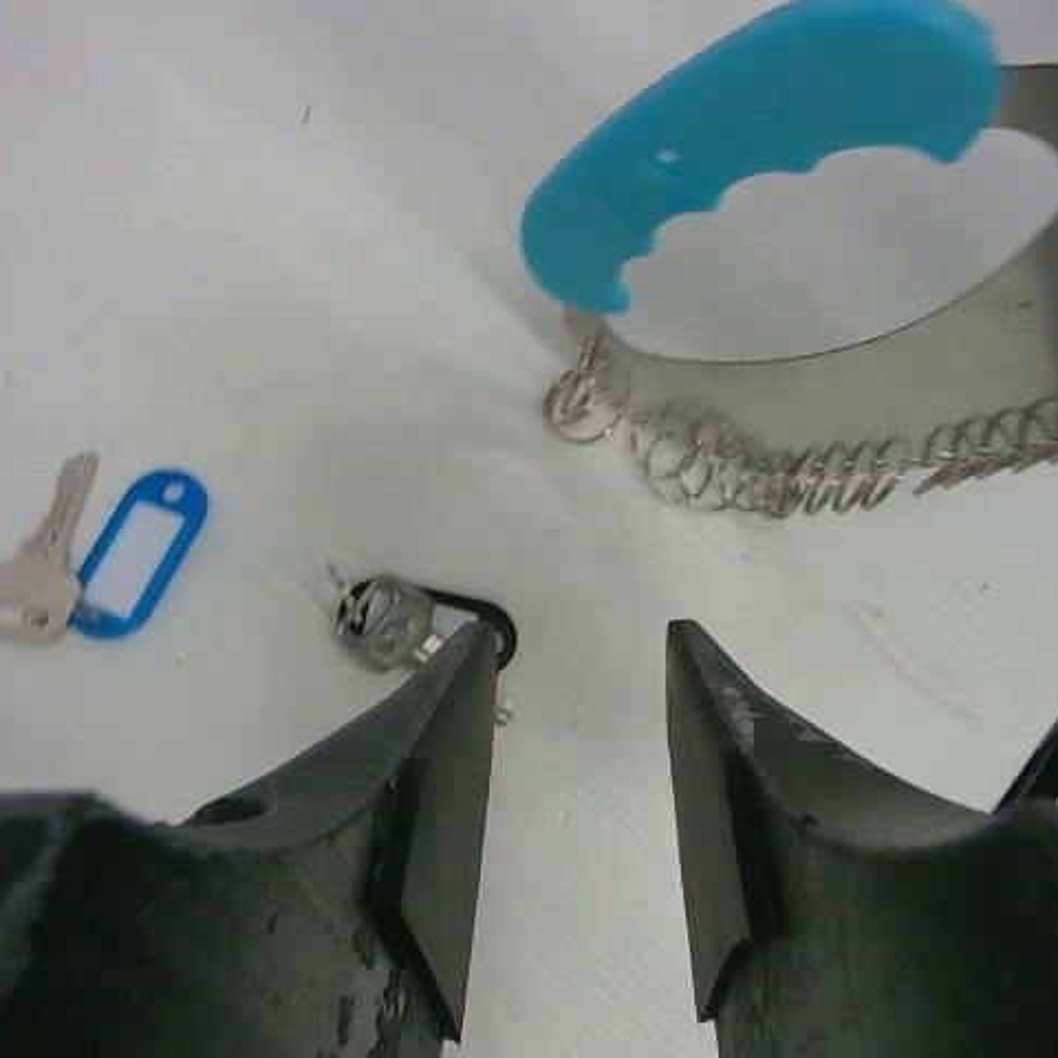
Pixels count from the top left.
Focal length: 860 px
**Question:** For a person facing the camera, which one is on their left, the light blue curved segment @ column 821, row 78 or the blue tag @ column 128, row 567?
**Answer:** the light blue curved segment

**Question:** Would denying that the blue tag @ column 128, row 567 is to the right of the light blue curved segment be a mistake?
**Answer:** no

**Question:** Suppose scene points in front of the lens get negative z values. Which object's z is the minimum of the two, the blue tag @ column 128, row 567 or the light blue curved segment?
**Answer:** the blue tag

**Question:** In the OpenGL convention, where the camera looks down the negative z axis, which object has the more negative z value, the light blue curved segment or the blue tag @ column 128, row 567?
**Answer:** the blue tag

**Question:** Counting pixel rows from the top of the image, which of the blue tag @ column 128, row 567 or the light blue curved segment has the higher row index?
**Answer:** the blue tag

